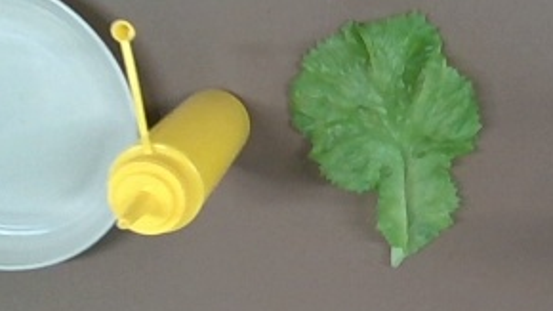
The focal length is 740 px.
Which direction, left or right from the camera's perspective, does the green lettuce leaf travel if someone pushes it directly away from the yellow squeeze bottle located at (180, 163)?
right
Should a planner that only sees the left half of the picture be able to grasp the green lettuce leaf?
no
